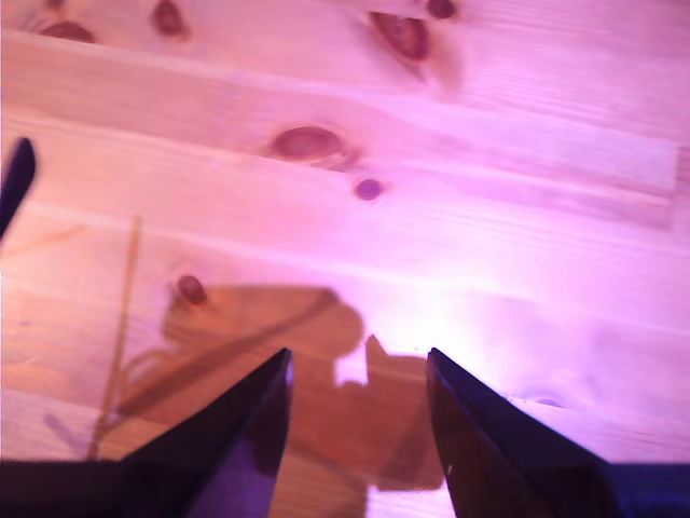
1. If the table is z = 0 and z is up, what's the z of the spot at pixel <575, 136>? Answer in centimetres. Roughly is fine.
0 cm
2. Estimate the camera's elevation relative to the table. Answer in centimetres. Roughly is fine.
24 cm
